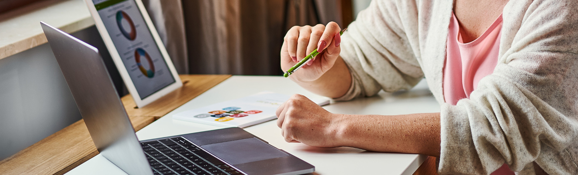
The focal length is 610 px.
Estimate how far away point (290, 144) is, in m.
0.84
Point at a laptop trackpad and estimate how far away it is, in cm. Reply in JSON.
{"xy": [243, 151], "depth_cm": 78.6}
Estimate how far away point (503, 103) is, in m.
0.75
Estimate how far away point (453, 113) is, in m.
0.77
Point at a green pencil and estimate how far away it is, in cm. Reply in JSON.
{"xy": [306, 59], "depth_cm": 89.6}
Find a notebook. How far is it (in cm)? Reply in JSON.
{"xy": [241, 110], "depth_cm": 99.4}
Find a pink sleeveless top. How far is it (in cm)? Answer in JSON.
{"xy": [469, 60], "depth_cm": 90.5}
